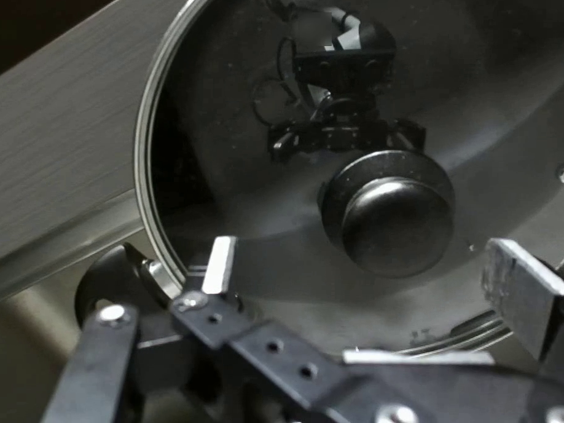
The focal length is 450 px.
1. What would you say the width of the round black knob is, in cm?
5 cm
2. Let me know the depth of the round black knob. (in cm)
18 cm
